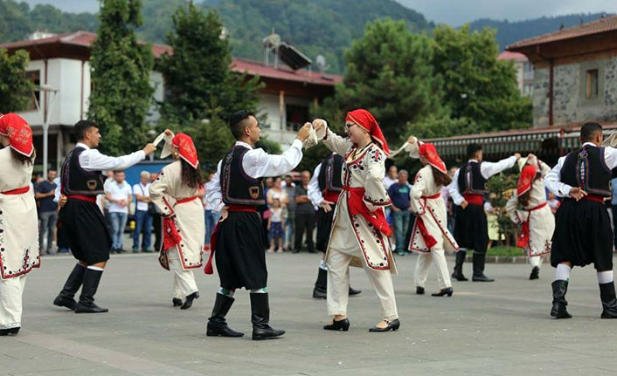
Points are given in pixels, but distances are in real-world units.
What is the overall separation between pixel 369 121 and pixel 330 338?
2094 mm

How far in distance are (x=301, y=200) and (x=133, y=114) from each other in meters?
20.4

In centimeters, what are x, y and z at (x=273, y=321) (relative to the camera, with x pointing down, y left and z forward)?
(134, 36, 1001)

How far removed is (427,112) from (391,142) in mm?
2558

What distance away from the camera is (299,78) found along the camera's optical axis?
187ft

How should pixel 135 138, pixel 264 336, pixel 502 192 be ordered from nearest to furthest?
pixel 264 336
pixel 502 192
pixel 135 138

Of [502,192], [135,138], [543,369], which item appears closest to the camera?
[543,369]

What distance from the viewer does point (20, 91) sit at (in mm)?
38781

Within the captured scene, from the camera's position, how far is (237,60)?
58.9 meters

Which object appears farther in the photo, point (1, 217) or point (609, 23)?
point (609, 23)

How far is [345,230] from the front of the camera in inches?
375

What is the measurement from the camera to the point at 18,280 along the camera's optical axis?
914 centimetres

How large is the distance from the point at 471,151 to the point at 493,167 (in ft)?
1.88

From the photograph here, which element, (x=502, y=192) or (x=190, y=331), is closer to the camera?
(x=190, y=331)

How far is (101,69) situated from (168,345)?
35.1m

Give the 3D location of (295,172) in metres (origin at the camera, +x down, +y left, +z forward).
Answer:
(-0.72, 0.58, 45.84)

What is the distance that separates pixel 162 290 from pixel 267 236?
11.7 m

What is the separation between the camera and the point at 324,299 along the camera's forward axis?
491 inches

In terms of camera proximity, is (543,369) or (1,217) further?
(1,217)

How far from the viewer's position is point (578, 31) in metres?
37.6

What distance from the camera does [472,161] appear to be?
15070 millimetres

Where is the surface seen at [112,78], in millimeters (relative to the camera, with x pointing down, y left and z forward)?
(-4642, 8271, 42000)

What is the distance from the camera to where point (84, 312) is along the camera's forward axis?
10.8 m
